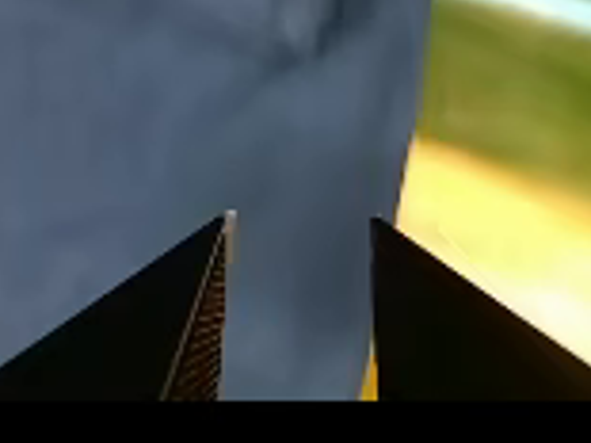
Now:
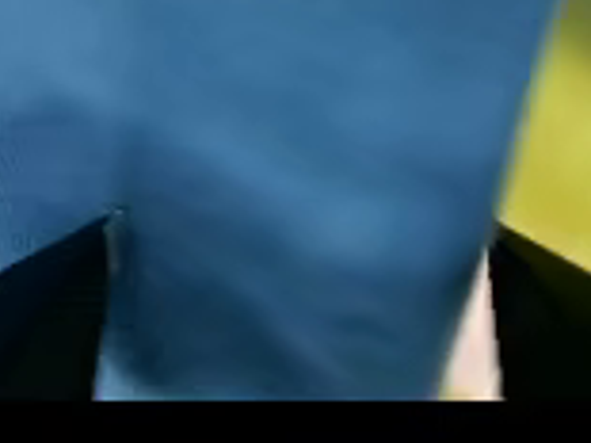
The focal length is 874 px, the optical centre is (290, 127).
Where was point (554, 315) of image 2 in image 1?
on the gripper
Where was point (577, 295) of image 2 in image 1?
on the gripper
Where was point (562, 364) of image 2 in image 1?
on the gripper
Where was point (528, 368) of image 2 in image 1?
on the gripper
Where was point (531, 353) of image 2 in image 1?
on the gripper
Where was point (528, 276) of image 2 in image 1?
on the gripper
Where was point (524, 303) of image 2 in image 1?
on the gripper
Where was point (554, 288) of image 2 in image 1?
on the gripper
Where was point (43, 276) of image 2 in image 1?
on the gripper
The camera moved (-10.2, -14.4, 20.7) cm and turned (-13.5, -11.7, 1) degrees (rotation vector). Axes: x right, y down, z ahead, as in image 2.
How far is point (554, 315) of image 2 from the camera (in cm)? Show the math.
In image 1: it moves with the camera, so can't triangulate
Estimated depth ≈ 15.4 cm
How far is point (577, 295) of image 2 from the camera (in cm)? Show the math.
In image 1: it moves with the camera, so can't triangulate
Estimated depth ≈ 15.3 cm
